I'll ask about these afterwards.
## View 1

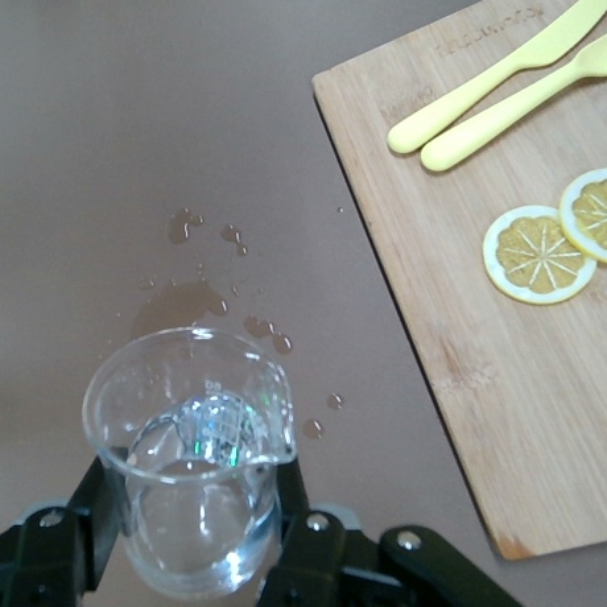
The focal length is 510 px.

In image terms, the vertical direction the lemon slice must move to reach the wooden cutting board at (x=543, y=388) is down.
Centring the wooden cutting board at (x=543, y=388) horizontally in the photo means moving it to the left.
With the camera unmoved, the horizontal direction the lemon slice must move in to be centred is left.
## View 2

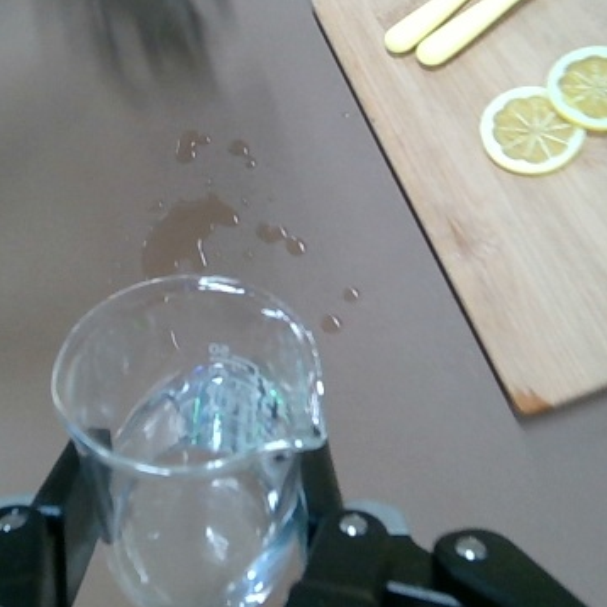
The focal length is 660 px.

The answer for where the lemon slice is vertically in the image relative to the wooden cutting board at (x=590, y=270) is up.
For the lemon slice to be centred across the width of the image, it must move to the left.
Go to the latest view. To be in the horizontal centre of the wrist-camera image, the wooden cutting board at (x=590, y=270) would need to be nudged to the left.
